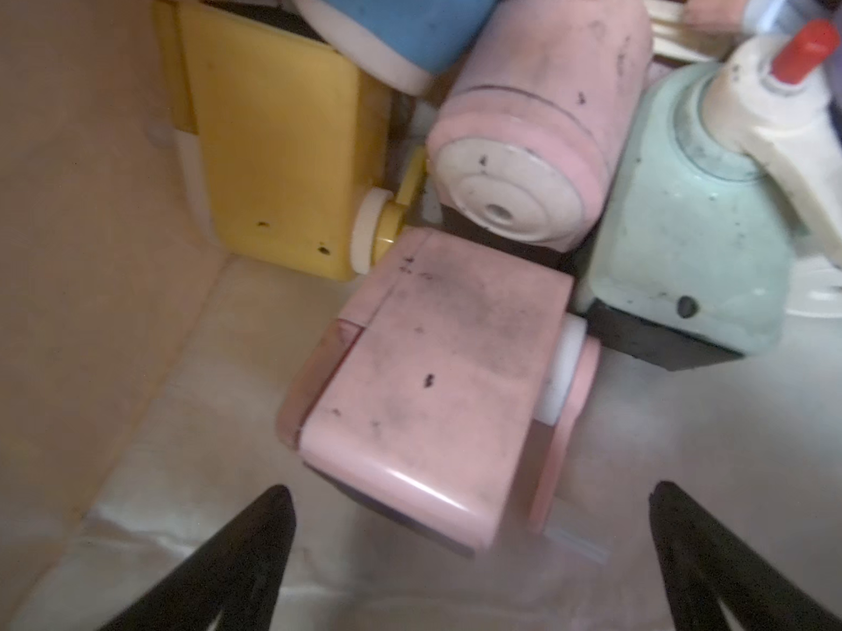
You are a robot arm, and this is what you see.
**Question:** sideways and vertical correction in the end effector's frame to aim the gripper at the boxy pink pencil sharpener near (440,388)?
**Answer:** The gripper should go 0.8 cm left and 2.8 cm up.

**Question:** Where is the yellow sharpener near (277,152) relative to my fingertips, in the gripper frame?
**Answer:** Using the gripper's own axes, the move from the fingertips to the yellow sharpener near (277,152) is 6.7 cm left, 7.6 cm up and 7.0 cm forward.

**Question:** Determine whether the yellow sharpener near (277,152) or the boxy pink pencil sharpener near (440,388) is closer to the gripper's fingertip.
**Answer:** My pick is the boxy pink pencil sharpener.

